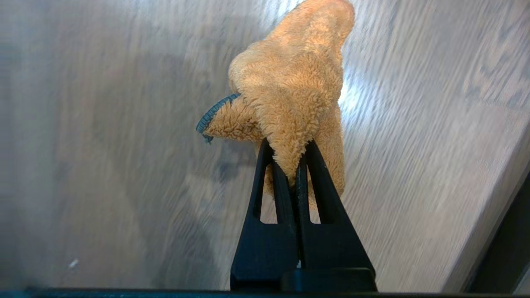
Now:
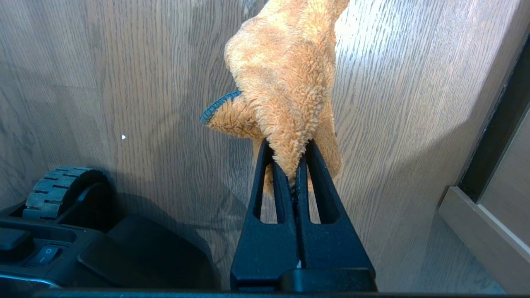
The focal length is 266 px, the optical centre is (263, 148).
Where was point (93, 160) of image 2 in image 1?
[36, 282]
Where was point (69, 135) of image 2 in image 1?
[13, 255]
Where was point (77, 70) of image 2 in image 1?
[35, 196]
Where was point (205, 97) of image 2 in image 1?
[165, 239]
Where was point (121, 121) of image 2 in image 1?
[74, 249]
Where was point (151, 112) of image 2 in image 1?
[107, 245]
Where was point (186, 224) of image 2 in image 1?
out of view
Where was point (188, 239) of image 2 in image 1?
out of view
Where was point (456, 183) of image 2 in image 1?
out of view
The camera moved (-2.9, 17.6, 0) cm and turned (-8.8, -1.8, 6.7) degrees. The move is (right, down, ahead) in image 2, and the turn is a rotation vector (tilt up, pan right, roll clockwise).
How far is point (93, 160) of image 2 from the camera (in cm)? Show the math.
Match in image 1: (36, 282)
Lens distortion: small
Corrected for the turn = (36, 282) rotated by (8.8, 1.8, -6.7) degrees = (78, 254)
Parallax in y = 254 - 160 = 94 px
Pixels from centre = 254 - 148 = 106 px
Depth = (focal length × move down - pixels from centre × move ahead) / parallax = (266 × 17.6 - 106 × 0) / 94 = (4681.6 - 0) / 94 = 4681.6 / 94 = 49.8 cm
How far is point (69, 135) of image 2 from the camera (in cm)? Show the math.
Match in image 1: (13, 255)
Lens distortion: small
Corrected for the turn = (13, 255) rotated by (8.8, 1.8, -6.7) degrees = (52, 233)
Parallax in y = 233 - 135 = 98 px
Pixels from centre = 233 - 148 = 85 px
Depth = (focal length × move down - pixels from centre × move ahead) / parallax = (266 × 17.6 - 85 × 0) / 98 = (4681.6 - 0) / 98 = 4681.6 / 98 = 47.8 cm
